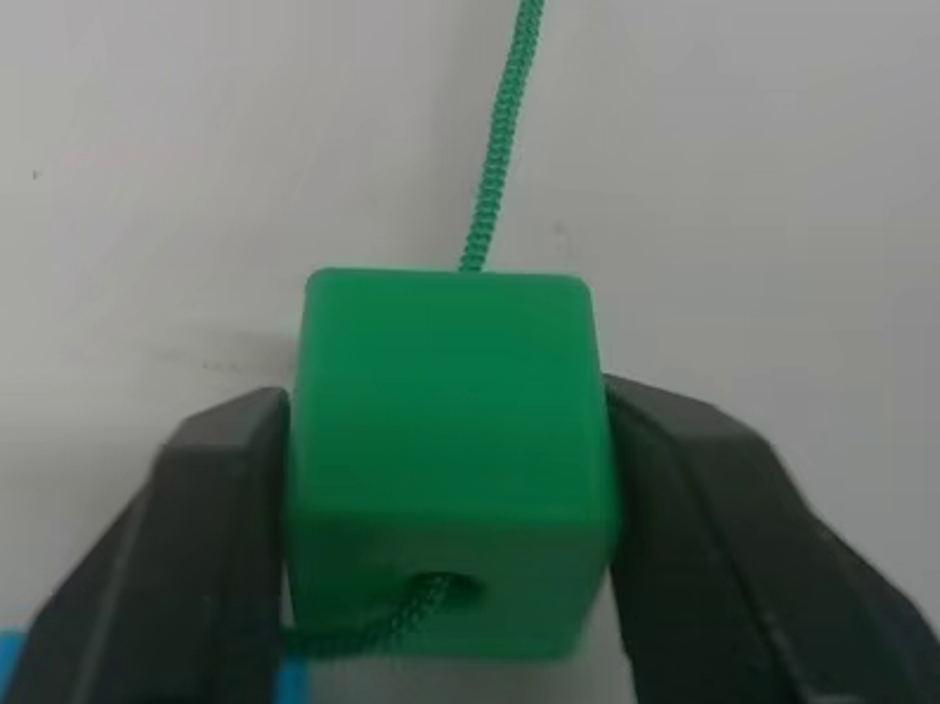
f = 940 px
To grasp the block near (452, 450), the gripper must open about 1.1 in.
